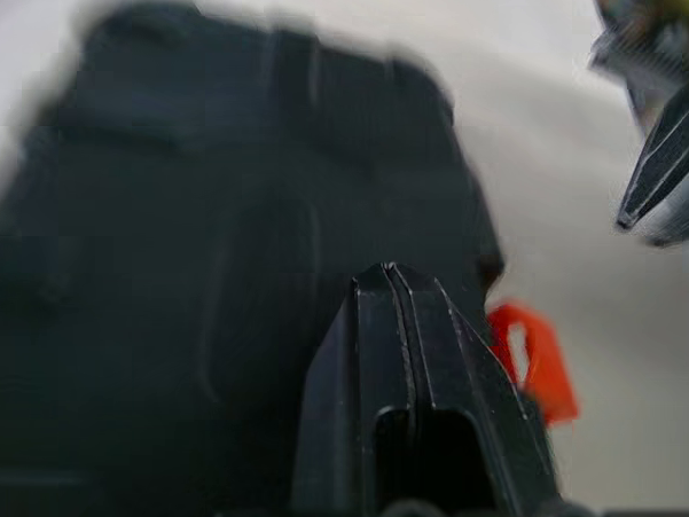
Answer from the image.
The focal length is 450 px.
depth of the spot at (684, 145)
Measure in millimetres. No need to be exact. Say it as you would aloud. One hundred seven millimetres
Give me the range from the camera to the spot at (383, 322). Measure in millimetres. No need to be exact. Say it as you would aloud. Sixty-eight millimetres
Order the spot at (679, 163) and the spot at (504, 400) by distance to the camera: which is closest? The spot at (504, 400)
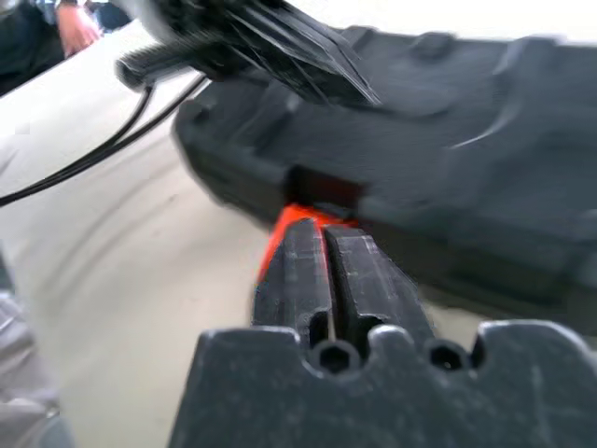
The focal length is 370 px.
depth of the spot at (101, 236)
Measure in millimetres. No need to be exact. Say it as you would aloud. Two hundred fifty-two millimetres
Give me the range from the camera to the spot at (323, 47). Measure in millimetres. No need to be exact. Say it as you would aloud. One hundred fifty-three millimetres
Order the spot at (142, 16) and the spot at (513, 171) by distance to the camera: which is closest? The spot at (513, 171)
